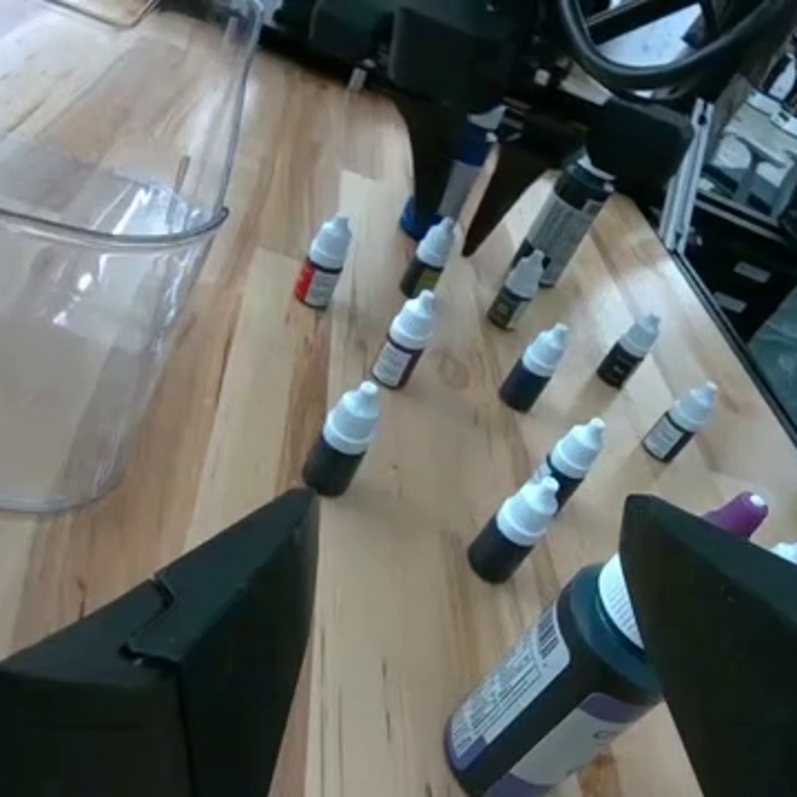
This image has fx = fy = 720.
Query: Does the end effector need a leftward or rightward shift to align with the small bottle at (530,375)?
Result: right
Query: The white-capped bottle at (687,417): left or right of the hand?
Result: right
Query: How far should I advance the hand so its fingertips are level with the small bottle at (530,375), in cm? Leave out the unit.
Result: 24.1
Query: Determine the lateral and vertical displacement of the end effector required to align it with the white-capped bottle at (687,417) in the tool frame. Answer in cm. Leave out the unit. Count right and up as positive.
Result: [12.6, -7.6]
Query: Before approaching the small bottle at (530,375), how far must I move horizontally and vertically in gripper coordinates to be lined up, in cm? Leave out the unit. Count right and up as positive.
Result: [4.3, -5.1]
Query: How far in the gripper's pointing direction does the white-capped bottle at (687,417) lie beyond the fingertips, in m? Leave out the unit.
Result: 0.248
